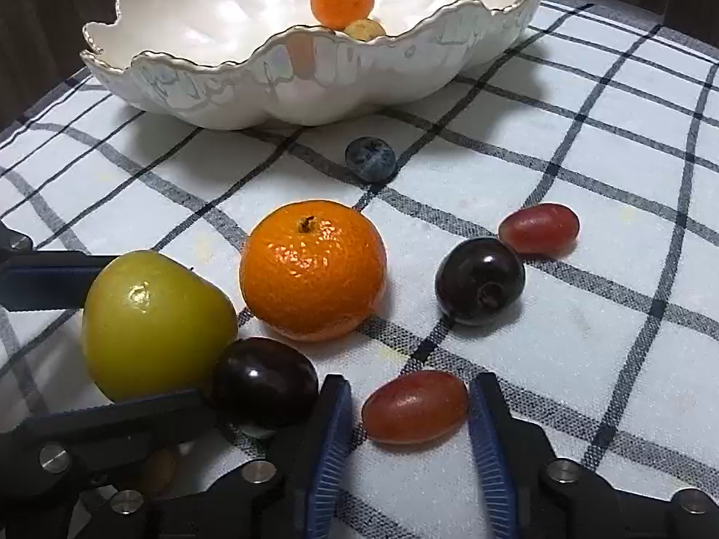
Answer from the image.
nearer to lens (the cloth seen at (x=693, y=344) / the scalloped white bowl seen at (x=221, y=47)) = cloth
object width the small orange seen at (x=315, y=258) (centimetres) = 4
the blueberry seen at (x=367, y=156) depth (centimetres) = 18
